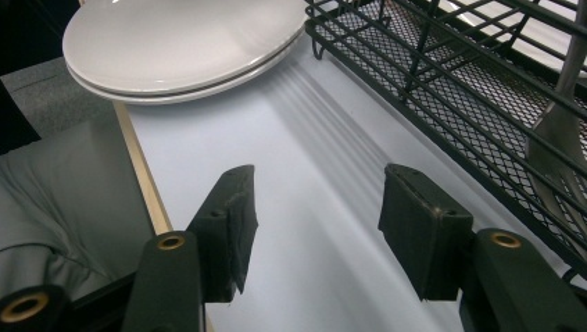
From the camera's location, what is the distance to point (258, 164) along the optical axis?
179 mm

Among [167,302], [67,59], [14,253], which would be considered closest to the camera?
[167,302]

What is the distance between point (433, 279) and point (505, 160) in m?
0.117

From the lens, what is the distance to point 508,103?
0.185 meters

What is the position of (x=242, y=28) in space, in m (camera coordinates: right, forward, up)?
(-0.042, 0.244, 0.112)

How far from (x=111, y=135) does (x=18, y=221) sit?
110 mm

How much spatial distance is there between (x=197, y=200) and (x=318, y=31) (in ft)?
0.448

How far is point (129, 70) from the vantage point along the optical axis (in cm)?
22.0

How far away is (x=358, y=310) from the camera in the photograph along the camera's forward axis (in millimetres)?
132

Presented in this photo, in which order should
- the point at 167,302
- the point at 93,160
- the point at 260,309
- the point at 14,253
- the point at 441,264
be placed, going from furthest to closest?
the point at 93,160 → the point at 14,253 → the point at 260,309 → the point at 441,264 → the point at 167,302

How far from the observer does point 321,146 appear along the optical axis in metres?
0.182

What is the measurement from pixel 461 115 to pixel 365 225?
67 mm

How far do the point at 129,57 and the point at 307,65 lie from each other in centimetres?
13.7

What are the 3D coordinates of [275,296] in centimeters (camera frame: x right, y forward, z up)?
(-0.8, 13.8, -6.0)

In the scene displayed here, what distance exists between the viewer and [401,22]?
23.8 cm

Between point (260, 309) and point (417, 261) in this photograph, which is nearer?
point (417, 261)

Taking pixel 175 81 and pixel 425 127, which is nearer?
pixel 425 127

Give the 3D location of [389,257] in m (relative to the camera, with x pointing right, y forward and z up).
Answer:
(0.045, 0.143, -0.043)

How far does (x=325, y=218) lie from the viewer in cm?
15.7

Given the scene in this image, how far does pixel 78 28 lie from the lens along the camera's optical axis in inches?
9.40

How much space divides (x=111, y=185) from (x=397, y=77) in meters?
0.231

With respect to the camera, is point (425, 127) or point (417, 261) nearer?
point (417, 261)

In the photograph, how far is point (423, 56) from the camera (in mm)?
125
